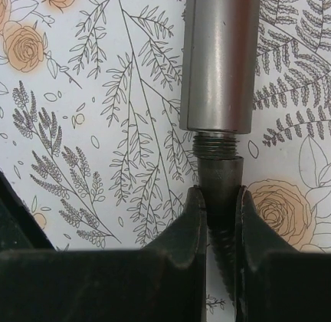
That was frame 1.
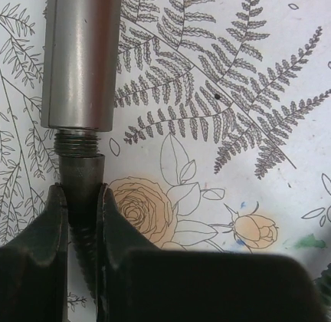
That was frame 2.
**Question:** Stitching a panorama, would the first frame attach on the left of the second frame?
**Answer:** yes

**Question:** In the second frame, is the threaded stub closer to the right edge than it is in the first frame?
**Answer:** no

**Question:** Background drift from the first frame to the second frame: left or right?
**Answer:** left

